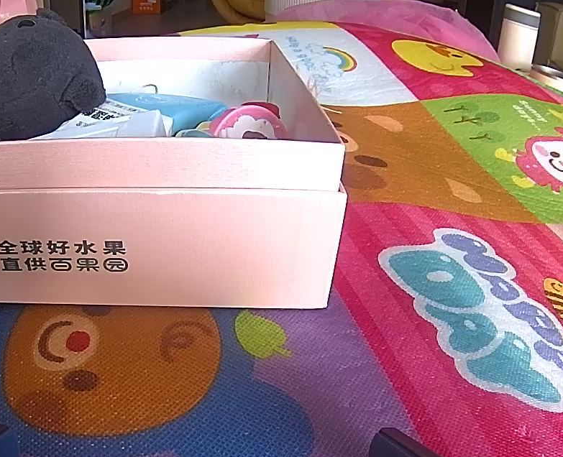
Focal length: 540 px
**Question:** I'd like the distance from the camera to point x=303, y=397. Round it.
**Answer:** 17 cm

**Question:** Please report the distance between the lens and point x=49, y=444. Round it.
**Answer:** 14 cm

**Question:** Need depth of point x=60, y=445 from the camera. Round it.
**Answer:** 14 cm

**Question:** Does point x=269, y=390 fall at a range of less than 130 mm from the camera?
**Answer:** nope

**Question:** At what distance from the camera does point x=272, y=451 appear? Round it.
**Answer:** 15 cm

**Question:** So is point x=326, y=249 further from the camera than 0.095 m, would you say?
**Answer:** yep

